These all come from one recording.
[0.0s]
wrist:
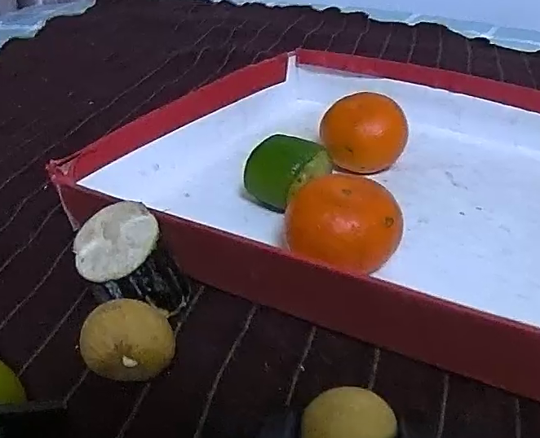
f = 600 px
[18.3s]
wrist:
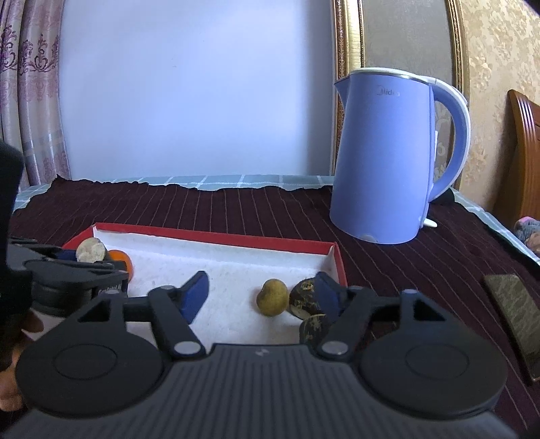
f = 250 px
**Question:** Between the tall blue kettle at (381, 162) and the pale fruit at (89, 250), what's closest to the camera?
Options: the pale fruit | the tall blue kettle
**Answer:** the pale fruit

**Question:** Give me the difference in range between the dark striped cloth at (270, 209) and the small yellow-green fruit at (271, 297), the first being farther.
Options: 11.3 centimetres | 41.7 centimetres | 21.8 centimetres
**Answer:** 21.8 centimetres

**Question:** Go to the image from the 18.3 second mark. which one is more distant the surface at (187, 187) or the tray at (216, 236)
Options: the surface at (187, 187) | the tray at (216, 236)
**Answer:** the surface at (187, 187)

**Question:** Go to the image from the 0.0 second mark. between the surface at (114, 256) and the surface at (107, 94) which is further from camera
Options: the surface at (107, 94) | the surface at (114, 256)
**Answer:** the surface at (107, 94)

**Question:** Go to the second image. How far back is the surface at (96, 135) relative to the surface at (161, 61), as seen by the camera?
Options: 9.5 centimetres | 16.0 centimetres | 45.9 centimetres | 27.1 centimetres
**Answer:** 16.0 centimetres

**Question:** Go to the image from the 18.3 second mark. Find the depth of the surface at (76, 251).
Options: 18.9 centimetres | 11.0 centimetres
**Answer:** 18.9 centimetres

